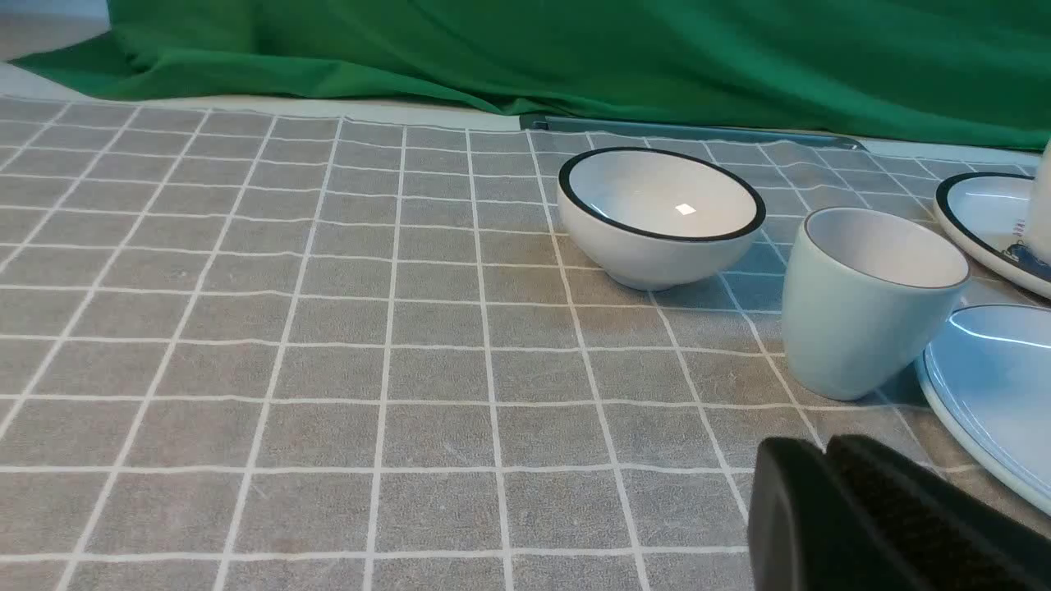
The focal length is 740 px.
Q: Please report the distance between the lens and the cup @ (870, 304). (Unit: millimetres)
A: Close to 317 mm.
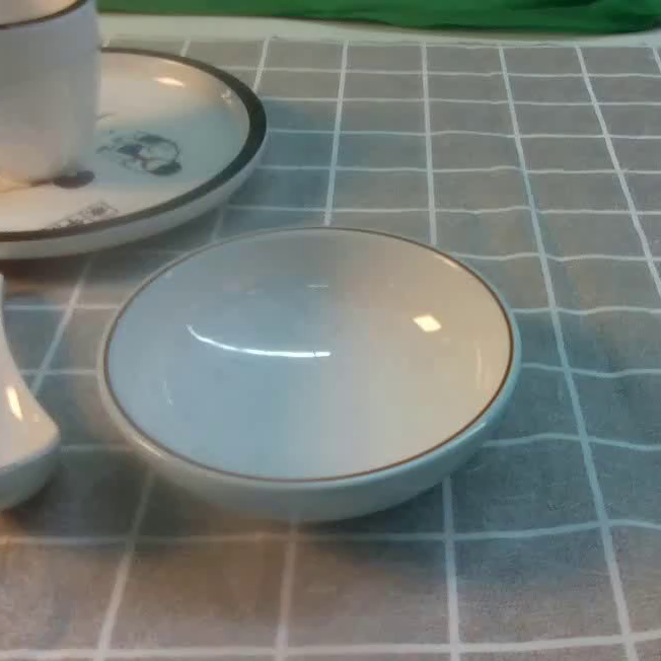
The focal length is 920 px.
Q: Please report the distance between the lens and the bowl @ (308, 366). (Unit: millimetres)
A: Close to 324 mm.
